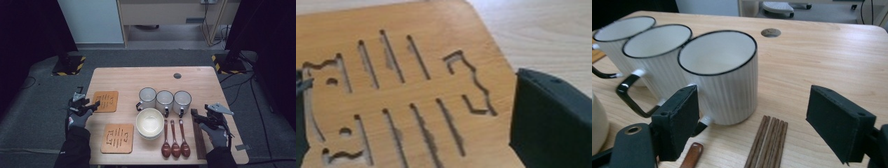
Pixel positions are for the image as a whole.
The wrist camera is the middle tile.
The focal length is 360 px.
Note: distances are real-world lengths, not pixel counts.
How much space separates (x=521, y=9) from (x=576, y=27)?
0.127 feet

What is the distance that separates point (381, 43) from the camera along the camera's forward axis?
21.3cm

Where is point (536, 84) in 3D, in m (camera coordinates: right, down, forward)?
(0.023, 0.000, 0.098)

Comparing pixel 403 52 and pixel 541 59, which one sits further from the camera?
pixel 541 59

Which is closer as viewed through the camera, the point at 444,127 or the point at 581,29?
the point at 444,127

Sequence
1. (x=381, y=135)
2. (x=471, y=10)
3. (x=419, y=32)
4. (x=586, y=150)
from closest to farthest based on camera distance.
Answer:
(x=586, y=150)
(x=381, y=135)
(x=419, y=32)
(x=471, y=10)

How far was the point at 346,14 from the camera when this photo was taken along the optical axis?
221 mm

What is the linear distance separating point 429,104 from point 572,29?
0.421 feet

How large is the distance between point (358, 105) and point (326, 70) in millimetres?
28

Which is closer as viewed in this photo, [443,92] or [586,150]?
[586,150]

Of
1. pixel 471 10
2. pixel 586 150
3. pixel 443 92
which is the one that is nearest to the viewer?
pixel 586 150

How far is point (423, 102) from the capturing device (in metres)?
0.196

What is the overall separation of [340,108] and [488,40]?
0.345ft

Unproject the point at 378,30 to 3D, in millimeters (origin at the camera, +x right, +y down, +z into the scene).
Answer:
(-41, -33, 219)

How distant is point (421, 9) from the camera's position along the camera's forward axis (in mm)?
239

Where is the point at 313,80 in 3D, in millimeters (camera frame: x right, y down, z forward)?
(-70, -2, 185)

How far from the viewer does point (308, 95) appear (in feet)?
0.589

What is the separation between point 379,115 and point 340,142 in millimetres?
25

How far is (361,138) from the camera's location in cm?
17.4

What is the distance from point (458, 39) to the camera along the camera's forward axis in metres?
0.231

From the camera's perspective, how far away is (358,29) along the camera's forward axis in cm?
21.5

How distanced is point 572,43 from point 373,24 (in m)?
0.133

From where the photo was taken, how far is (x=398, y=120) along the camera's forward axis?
0.185 metres
